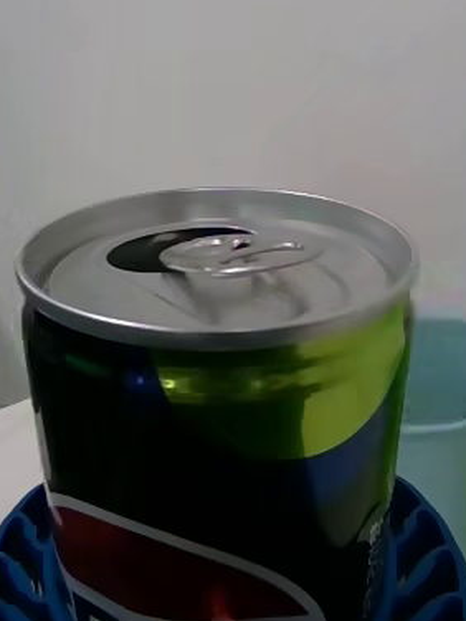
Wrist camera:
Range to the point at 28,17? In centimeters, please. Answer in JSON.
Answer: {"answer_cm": 92.1}
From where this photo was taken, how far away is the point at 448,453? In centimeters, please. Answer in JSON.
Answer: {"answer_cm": 33.3}
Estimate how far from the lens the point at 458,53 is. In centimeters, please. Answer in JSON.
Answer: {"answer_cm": 41.6}
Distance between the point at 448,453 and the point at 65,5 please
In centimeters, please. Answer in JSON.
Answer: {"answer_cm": 75.4}
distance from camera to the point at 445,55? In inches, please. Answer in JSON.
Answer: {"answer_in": 16.7}
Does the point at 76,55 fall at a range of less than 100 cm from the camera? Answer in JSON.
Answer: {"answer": true}
